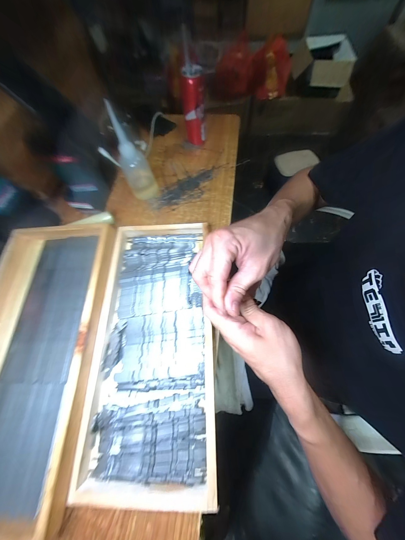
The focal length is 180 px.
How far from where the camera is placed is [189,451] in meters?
0.259

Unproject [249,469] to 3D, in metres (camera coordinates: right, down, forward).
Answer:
(0.137, 0.584, 0.529)

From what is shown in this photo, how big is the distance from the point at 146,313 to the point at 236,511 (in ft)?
2.113

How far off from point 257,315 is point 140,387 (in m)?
0.219

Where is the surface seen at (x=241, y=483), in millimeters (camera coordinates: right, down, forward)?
(113, 616, 520)

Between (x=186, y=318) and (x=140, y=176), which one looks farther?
(x=140, y=176)

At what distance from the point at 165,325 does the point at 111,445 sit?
7.04 inches

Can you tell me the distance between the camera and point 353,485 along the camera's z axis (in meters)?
0.196

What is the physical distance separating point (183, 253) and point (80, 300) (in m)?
0.210

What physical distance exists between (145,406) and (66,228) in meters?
0.358

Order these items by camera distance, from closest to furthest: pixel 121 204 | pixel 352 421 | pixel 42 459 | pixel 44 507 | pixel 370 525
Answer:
pixel 370 525, pixel 44 507, pixel 42 459, pixel 352 421, pixel 121 204

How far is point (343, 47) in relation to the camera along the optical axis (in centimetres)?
130.4

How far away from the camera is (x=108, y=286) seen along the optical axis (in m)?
0.338

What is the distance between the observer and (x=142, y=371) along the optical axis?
296mm

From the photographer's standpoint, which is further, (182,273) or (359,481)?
(182,273)

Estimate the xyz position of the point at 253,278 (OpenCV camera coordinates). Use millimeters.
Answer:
(57, 10, 202)

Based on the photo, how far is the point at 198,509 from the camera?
22.2 centimetres

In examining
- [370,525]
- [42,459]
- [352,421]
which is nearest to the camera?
[370,525]

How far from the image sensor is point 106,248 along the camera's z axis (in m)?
0.351

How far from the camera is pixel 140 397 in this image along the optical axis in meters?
0.282

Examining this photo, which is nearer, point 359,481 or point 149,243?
point 359,481

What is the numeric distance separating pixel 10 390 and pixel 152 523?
276 mm

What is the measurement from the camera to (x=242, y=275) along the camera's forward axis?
206 mm
